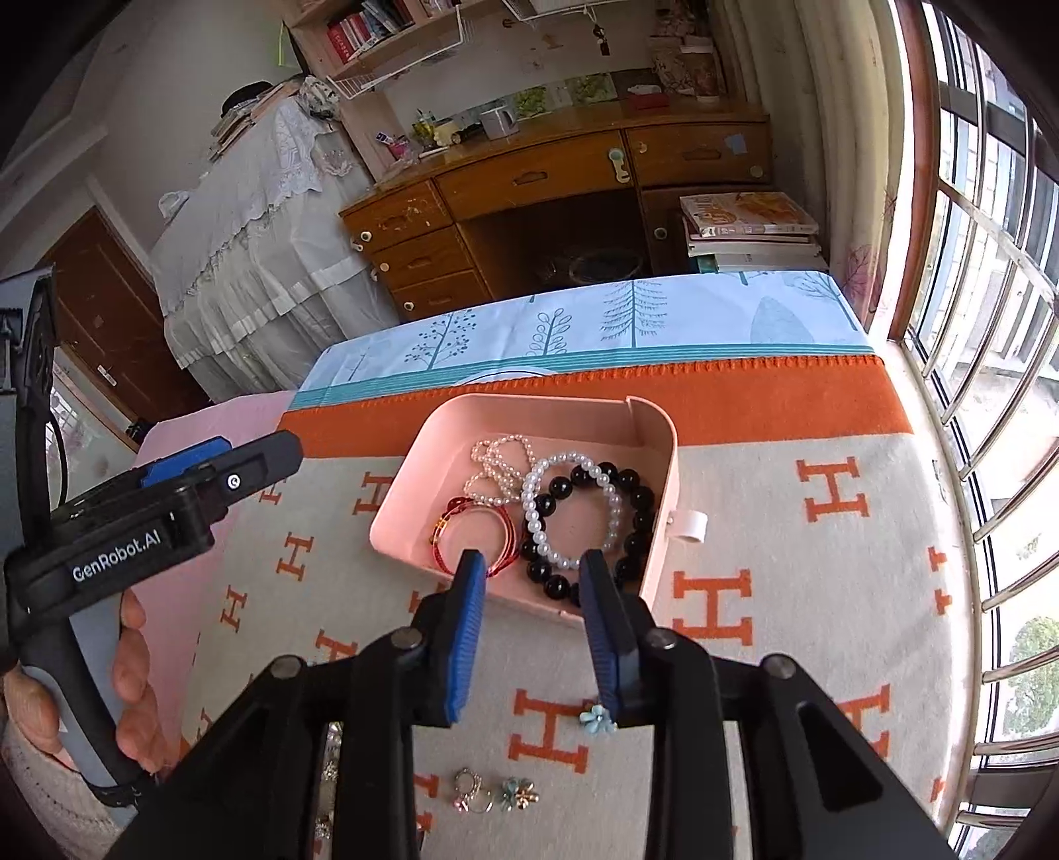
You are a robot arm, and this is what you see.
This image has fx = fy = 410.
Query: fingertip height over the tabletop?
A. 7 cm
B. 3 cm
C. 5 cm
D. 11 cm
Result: D.
